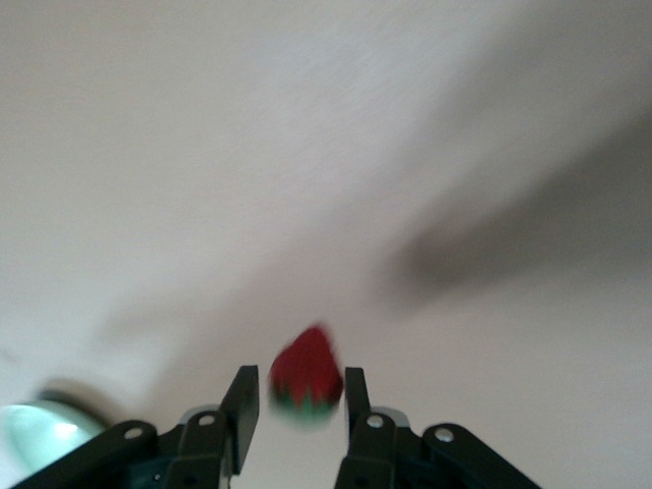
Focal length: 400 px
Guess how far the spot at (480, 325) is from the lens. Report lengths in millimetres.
around 233 millimetres
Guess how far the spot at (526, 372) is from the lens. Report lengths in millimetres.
around 234 millimetres
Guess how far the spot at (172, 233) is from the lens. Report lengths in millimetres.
around 286 millimetres
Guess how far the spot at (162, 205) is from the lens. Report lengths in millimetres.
around 278 millimetres
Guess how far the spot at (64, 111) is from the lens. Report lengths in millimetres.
around 275 millimetres
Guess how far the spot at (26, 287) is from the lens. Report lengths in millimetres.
around 379 millimetres
